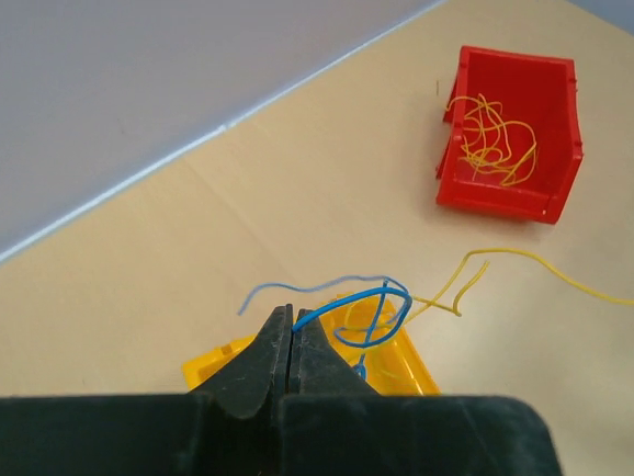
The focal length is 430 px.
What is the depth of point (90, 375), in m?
0.386
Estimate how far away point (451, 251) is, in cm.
43.9
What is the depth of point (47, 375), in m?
0.386
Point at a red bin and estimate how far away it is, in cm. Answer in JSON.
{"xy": [533, 87], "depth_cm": 47.6}
